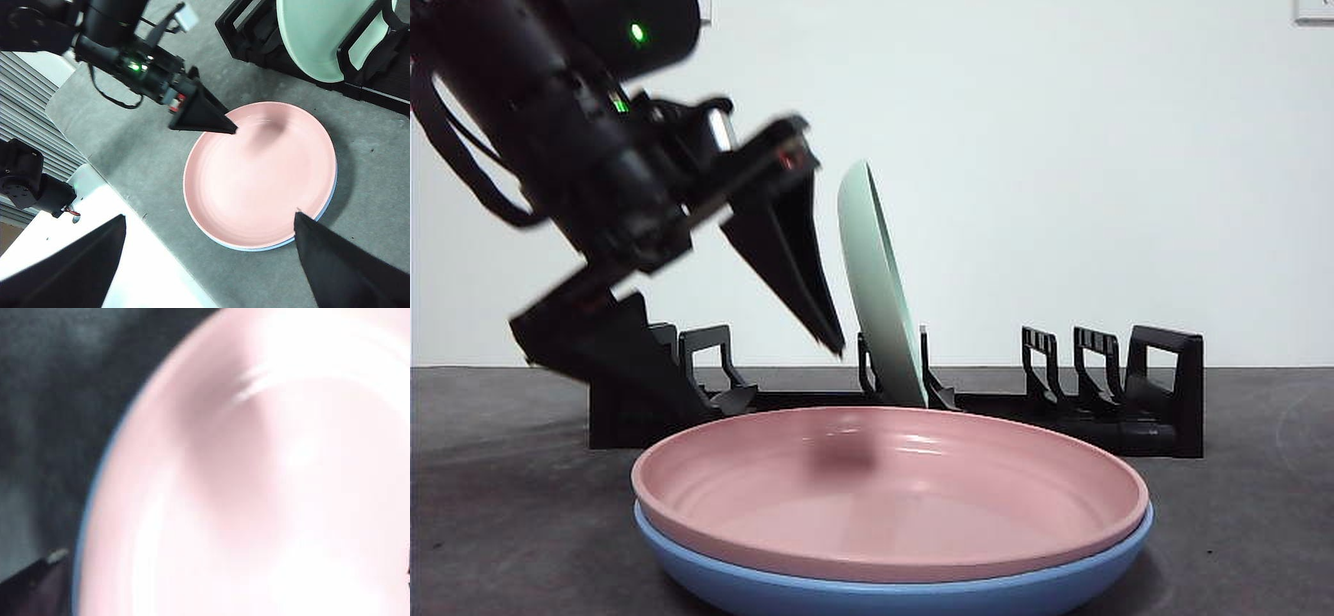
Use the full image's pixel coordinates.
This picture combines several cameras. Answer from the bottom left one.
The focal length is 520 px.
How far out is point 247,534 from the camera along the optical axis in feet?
0.609

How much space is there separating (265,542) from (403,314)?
0.101 m

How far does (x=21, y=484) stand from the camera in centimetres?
16.4

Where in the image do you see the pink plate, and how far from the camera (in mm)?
[323,495], 200 mm

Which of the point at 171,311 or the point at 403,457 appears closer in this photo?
the point at 171,311

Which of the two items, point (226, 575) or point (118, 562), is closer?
point (118, 562)

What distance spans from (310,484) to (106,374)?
0.085 meters

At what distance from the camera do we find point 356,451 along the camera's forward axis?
207 millimetres

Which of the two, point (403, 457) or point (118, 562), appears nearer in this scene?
point (118, 562)

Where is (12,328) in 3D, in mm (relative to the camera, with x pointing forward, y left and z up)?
(163, 59, 41)

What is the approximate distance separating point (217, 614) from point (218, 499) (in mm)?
39

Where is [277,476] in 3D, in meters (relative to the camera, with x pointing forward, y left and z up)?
(0.191, -0.027, -0.005)

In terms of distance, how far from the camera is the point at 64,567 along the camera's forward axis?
0.124 meters

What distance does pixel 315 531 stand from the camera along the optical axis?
199 mm

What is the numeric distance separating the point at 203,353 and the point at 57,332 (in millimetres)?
48

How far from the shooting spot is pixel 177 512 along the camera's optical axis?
0.565 ft

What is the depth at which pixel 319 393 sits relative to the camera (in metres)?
0.198

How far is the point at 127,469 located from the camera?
0.153 metres
